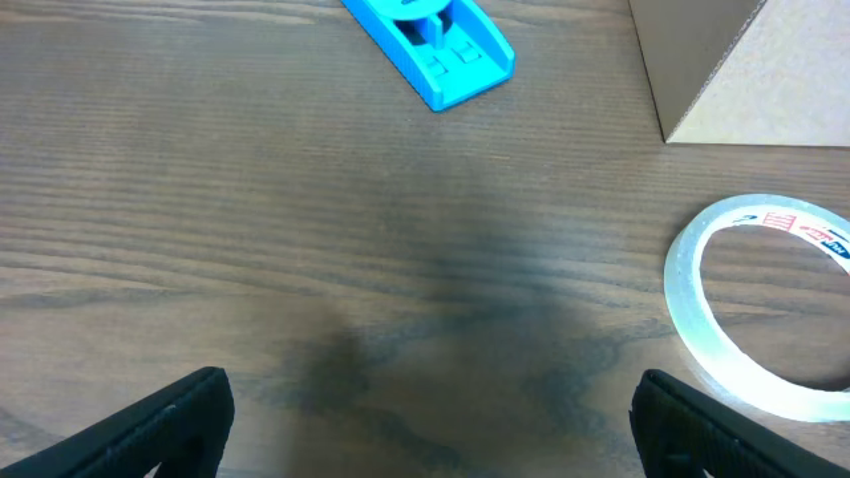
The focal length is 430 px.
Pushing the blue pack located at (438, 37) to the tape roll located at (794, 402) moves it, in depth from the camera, closer
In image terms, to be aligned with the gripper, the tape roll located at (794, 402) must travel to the left.
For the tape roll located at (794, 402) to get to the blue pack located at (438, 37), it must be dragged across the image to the left.
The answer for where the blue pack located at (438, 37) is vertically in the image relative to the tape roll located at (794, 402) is up.
